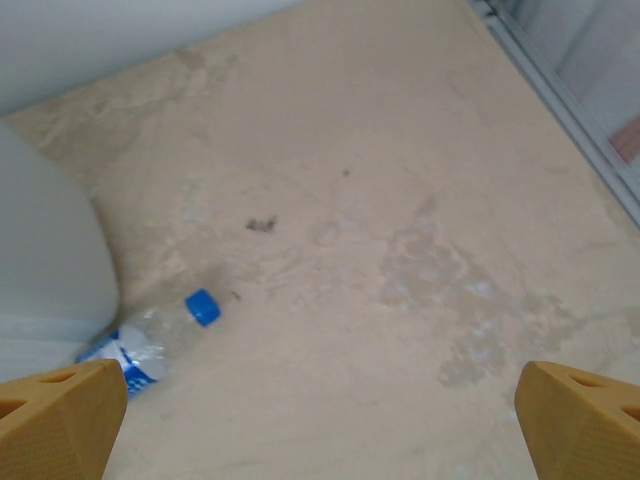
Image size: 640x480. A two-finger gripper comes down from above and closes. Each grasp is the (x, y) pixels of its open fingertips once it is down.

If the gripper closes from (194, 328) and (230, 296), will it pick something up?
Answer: Yes

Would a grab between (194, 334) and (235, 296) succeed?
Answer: Yes

